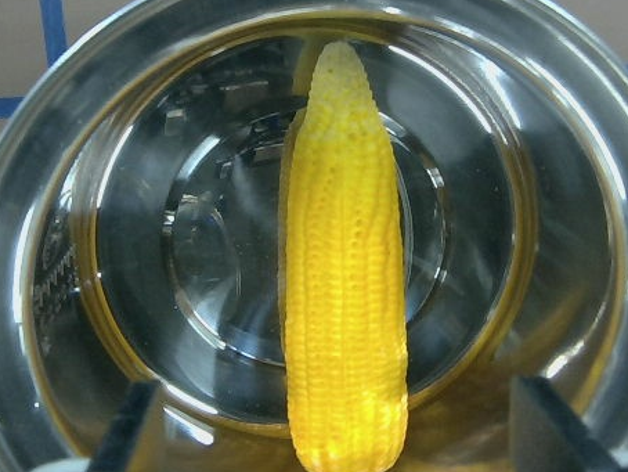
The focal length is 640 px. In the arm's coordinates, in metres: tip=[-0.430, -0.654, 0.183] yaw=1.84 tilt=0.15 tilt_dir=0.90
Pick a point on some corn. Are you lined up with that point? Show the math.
Corn: at (342, 295)
Where the gripper would land: (294, 265)
Error right in the image ≈ 0.017 m
Error up in the image ≈ -0.010 m
Image right, in the arm's axes = (cos(yaw), sin(yaw)) = (cos(1.84), sin(1.84)) = (-0.266, 0.964)
Image up, in the arm's axes = (-sin(yaw), cos(yaw)) = (-0.964, -0.266)
Move = error right × image right + error up × image up = 0.017 × (-0.266, 0.964) + (-0.010) × (-0.964, -0.266) = (0.005, 0.019) m
Goal = tip + move = (-0.430, -0.654) + (0.005, 0.019) = (-0.425, -0.635) m
Distance to move = √(0.005² + 0.019²) = 0.01965 m
Lined up (within 0.02 m)? 0.01965 < 0.02, so yes
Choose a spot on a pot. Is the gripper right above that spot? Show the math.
Pot: at (118, 253)
Where the gripper would land: (294, 265)
Error right in the image ≈ -0.074 m
Error up in the image ≈ -0.008 m
Image right, in the arm's axes = (cos(yaw), sin(yaw)) = (cos(1.84), sin(1.84)) = (-0.266, 0.964)
Image up, in the arm's axes = (-sin(yaw), cos(yaw)) = (-0.964, -0.266)
Move = error right × image right + error up × image up = -0.074 × (-0.266, 0.964) + (-0.008) × (-0.964, -0.266) = (0.027, -0.069) m
Goal = tip + move = (-0.430, -0.654) + (0.027, -0.069) = (-0.403, -0.723) m
Distance to move = √(0.027² + (-0.069)²) = 0.074 m
Lined up (within 0.02 m)? 0.074 ≥ 0.02, so no
